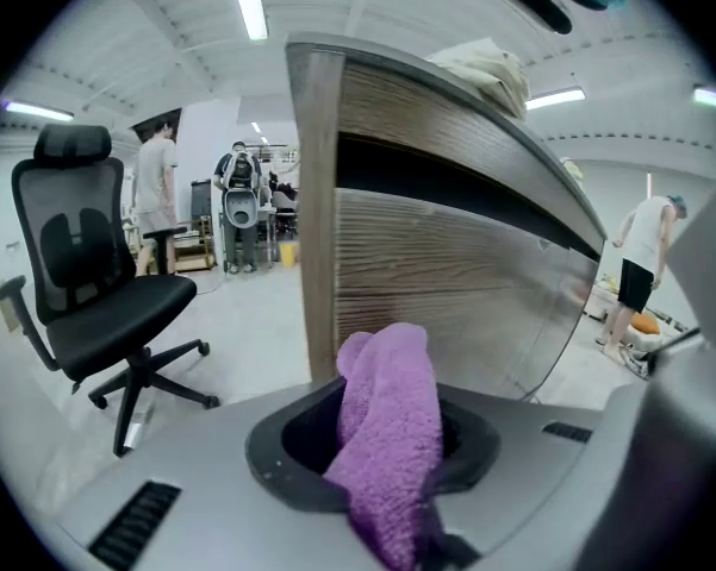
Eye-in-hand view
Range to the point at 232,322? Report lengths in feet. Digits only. 3.4
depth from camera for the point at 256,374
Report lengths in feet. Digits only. 2.2
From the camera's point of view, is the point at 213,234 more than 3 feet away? yes
